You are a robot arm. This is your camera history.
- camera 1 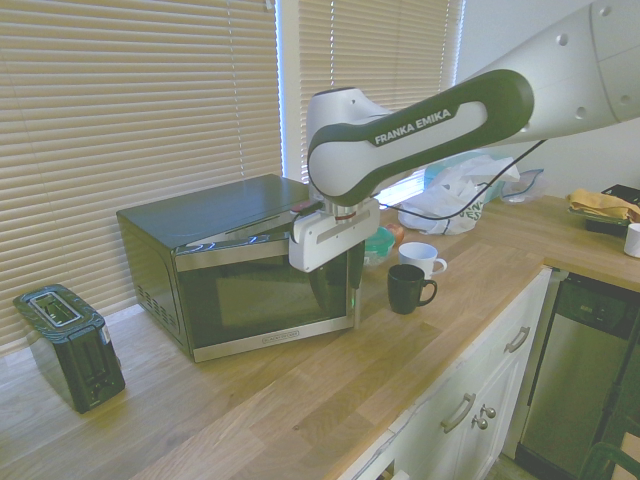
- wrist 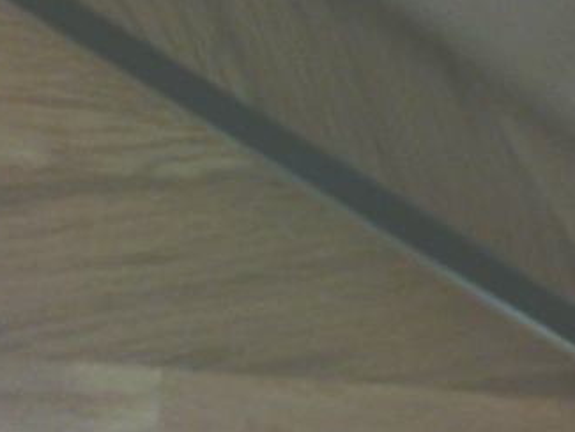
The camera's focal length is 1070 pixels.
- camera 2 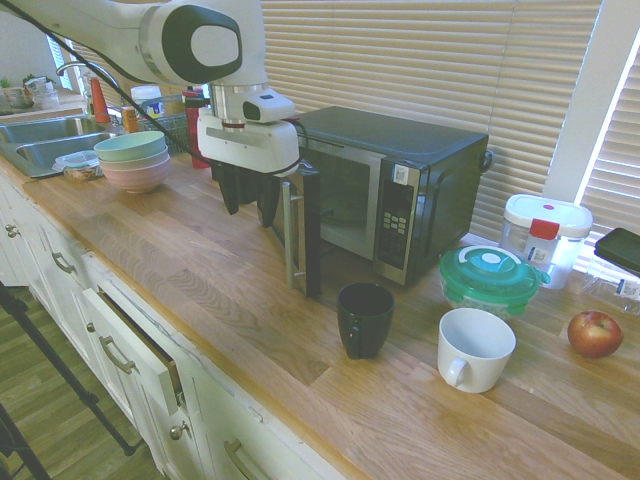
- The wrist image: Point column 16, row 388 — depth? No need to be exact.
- 27 centimeters
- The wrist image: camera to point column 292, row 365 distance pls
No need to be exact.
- 28 centimeters
